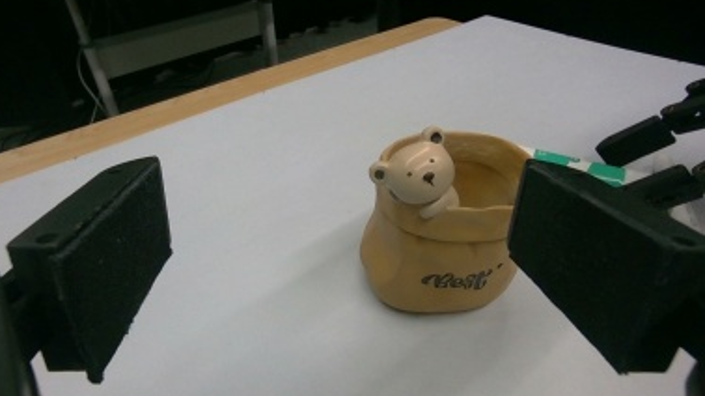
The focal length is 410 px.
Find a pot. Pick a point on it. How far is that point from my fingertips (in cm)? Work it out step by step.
Where the fingertips would meet: pixel (327, 179), depth ~ 10.8 cm
Pot: pixel (435, 243), depth ~ 18.9 cm
Ahead = object depth - fingertip depth = 18.9 - 10.8 = 8.1 cm
Right of the fingertips ~ 5.4 cm
Down from the fingertips ~ 2.7 cm
Straight-line distance = sqrt(ahead**2 + right**2 + down**2) = sqrt(8.1**2 + 5.4**2 + 2.7**2) = 10.1 cm
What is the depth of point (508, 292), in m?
0.23
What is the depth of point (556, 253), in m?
0.08
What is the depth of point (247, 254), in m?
0.27
